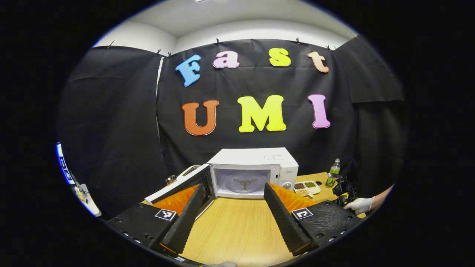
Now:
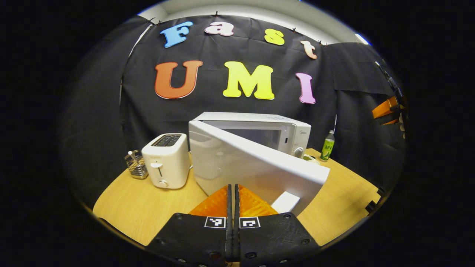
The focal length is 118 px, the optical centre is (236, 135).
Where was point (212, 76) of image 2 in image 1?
[229, 114]
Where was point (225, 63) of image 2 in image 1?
[238, 100]
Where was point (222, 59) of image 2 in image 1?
[234, 95]
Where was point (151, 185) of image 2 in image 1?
hidden
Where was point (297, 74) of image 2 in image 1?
[309, 97]
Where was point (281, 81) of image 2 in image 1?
[293, 108]
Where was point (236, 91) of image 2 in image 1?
[250, 127]
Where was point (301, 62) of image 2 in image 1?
[312, 80]
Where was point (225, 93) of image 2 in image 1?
[240, 129]
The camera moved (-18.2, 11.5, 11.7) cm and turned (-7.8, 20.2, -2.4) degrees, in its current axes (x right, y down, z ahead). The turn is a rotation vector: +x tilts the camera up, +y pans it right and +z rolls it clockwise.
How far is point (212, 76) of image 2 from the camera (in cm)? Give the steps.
In image 1: (229, 114)
Lens distortion: too large to triangulate
Estimated depth ~ 62.6 cm
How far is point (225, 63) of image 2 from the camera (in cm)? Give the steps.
In image 1: (238, 100)
Lens distortion: too large to triangulate
Estimated depth ~ 61.9 cm
